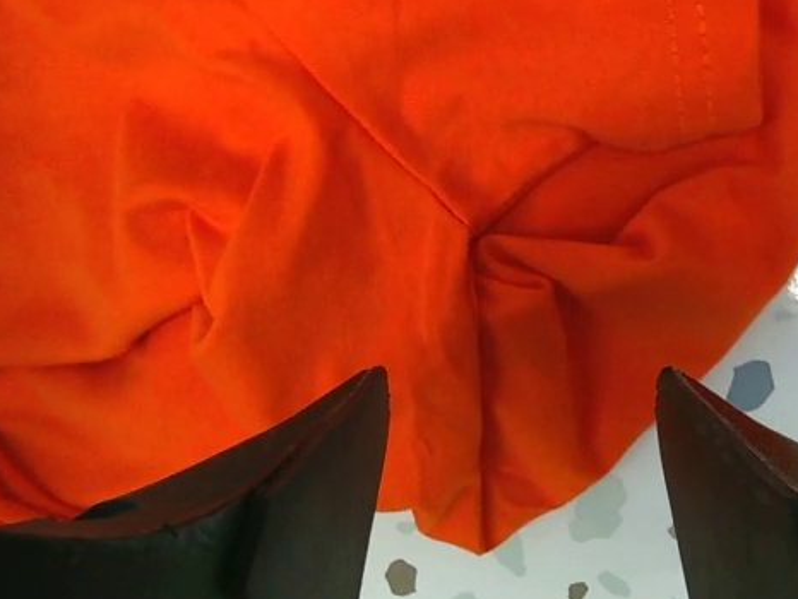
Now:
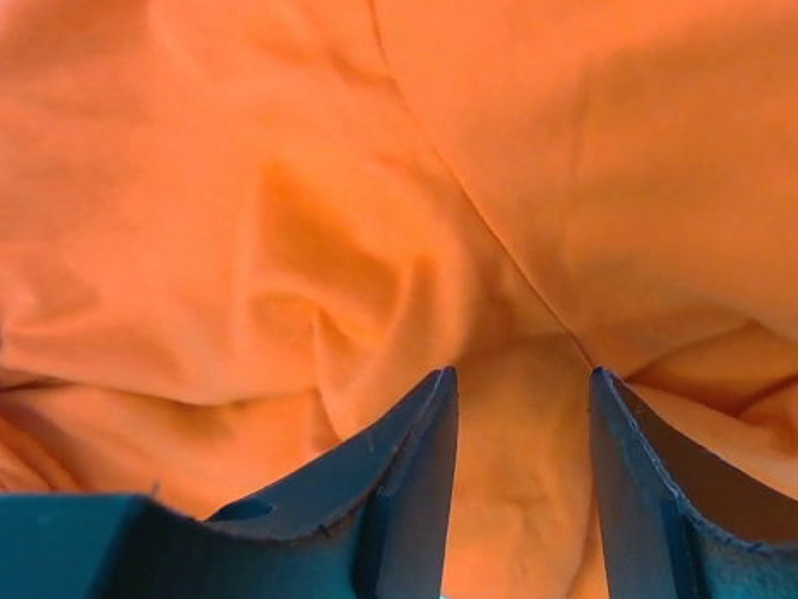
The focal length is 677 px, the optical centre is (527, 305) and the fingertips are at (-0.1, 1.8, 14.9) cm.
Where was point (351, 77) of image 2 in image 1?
out of view
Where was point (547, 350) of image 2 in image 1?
[407, 207]
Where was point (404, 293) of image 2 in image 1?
[263, 175]
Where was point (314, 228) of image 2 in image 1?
[177, 143]
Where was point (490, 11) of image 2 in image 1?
out of view
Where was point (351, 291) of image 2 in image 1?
[219, 194]
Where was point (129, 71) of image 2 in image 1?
out of view
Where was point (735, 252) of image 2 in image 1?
[556, 73]
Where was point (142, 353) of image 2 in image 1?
[49, 325]
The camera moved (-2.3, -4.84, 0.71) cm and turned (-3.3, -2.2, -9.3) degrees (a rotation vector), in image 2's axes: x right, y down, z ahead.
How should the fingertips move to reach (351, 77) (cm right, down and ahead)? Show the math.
In image 1: out of view, so can't triangulate
Estimated depth ≈ 15.8 cm
Right of the camera = (x − centre x) × depth ÷ focal length = (351 − 527) × 15.8 ÷ 677 = -4.1 cm
Down from the camera = (y − centre y) × depth ÷ focal length = (77 − 305) × 15.8 ÷ 677 = -5.3 cm
Offset = (right, down, depth) − fingertips = (-4.1, -5.3, 15.8) − (-0.1, 1.8, 14.9) = (-4.0, -7.1, 0.9) cm
If I closed now, would that point be between the fingertips? no
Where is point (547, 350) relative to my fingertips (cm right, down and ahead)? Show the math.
In image 1: (407, 207)
Lens distortion: small
With the camera's turn undone = (407, 207) rotated by (3.3, 2.2, 9.3) degrees = (453, 151)
Parallax in y = 151 − 350 = -199 px
Pixels from centre = 151 − 305 = -154 px
Depth = (focal length × move down − pixels from centre × move ahead) ÷ parallax = (677 × (-4.84) − (-154) × 0.71) ÷ (-199) = (-3276.68 − (-109.34)) ÷ (-199) = -3167.34 ÷ (-199) = 15.9 cm
Right of the camera = (x − centre x) × depth ÷ focal length = (547 − 527) × 15.9 ÷ 677 = 0.5 cm
Down from the camera = (y − centre y) × depth ÷ focal length = (350 − 305) × 15.9 ÷ 677 = 1.1 cm
Offset = (right, down, depth) − fingertips = (0.5, 1.1, 15.9) − (-0.1, 1.8, 14.9) = (0.6, -0.7, 1.0) cm
If I closed now, would that point be between the fingertips? maybe
